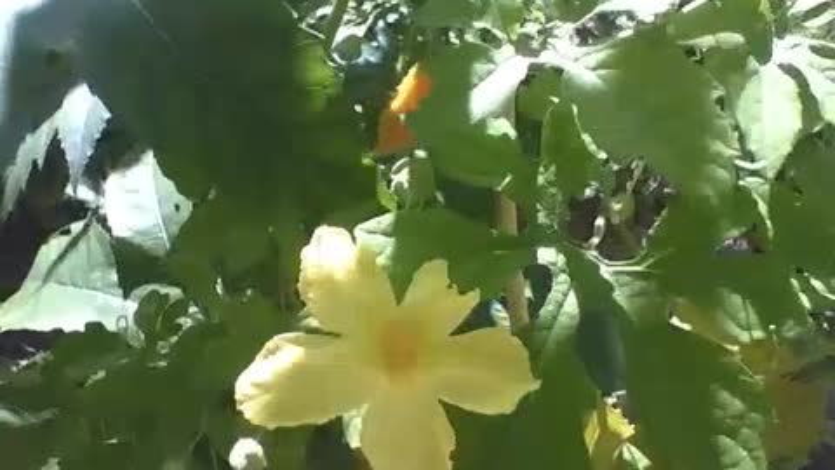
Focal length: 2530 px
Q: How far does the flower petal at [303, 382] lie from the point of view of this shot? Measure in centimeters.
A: 56.3 centimeters.
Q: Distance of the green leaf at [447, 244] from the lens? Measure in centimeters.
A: 57.8 centimeters.
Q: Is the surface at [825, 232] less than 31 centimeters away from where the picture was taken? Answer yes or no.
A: No.
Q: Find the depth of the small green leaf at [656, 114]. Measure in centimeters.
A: 55.5 centimeters.
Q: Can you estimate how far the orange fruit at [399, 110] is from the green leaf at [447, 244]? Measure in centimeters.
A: 5.7 centimeters.
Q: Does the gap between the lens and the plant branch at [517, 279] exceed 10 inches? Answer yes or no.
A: Yes.
